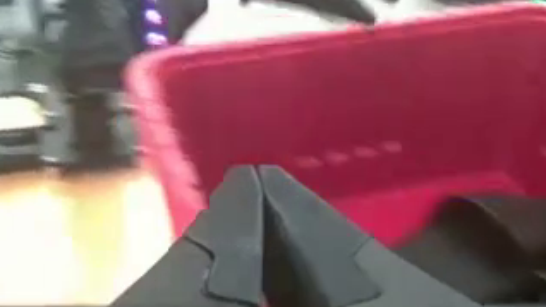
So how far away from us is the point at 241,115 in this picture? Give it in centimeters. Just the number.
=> 52.1
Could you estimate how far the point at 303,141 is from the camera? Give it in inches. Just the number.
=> 22.2
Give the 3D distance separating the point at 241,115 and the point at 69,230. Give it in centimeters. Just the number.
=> 22.1
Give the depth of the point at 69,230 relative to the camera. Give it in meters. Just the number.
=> 0.569
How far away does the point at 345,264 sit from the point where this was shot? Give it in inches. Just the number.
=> 2.8
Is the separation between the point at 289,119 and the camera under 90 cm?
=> Yep
